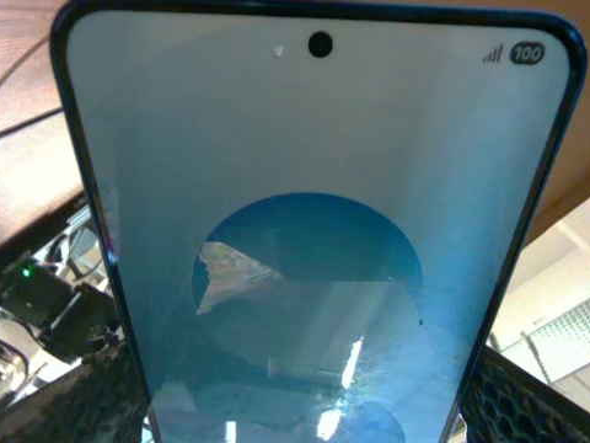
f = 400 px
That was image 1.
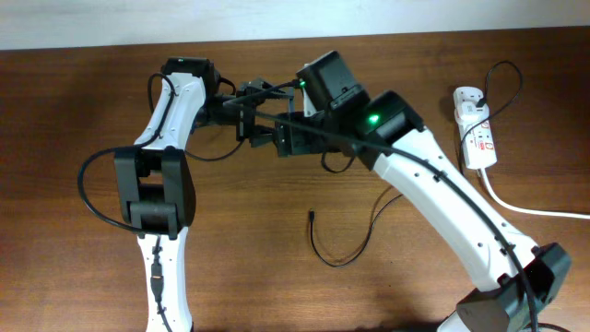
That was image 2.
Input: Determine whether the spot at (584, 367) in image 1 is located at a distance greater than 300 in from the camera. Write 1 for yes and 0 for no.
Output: 0
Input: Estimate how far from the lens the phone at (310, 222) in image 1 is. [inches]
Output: approx. 3.0 in
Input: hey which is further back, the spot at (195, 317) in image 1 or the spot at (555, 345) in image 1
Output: the spot at (555, 345) in image 1
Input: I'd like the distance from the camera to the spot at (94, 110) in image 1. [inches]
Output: approx. 2.7 in
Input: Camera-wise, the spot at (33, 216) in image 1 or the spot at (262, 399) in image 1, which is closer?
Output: the spot at (262, 399) in image 1
